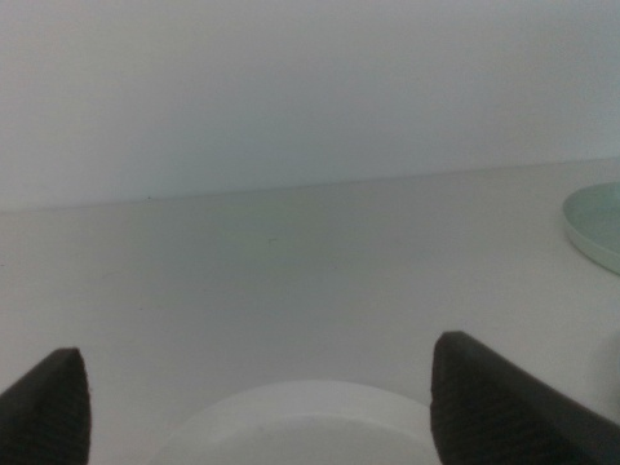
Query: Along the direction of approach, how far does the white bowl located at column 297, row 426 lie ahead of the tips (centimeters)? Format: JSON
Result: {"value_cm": 17.9}
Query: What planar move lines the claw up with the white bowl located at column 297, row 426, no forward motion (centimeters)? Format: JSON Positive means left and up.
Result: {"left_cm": -2.7, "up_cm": -15.7}
